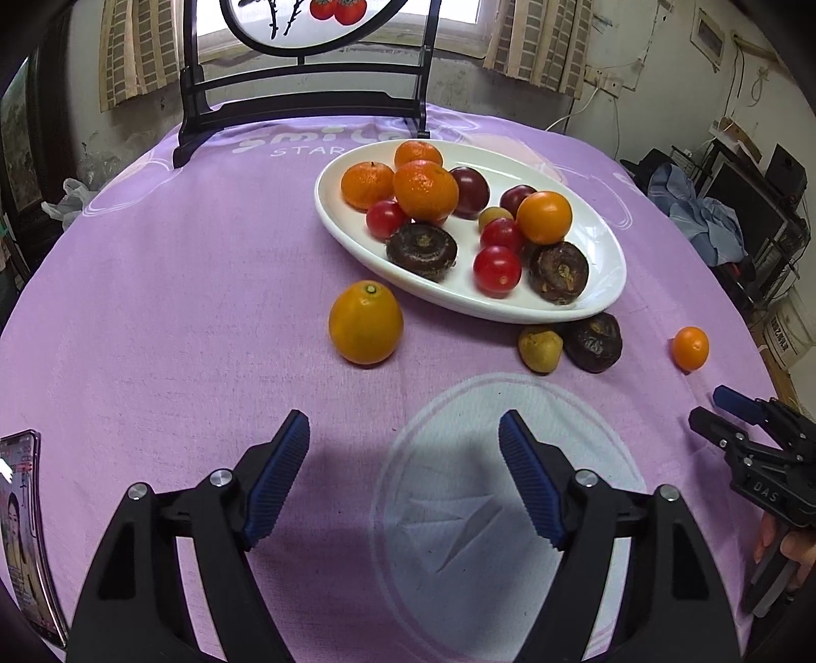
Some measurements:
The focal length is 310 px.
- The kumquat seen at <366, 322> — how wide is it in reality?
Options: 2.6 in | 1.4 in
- 1.4 in
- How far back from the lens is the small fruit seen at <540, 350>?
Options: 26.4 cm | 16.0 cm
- 16.0 cm
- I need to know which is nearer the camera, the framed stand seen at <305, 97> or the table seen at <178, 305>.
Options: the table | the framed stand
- the table
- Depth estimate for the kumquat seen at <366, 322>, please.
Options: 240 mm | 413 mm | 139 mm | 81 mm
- 139 mm
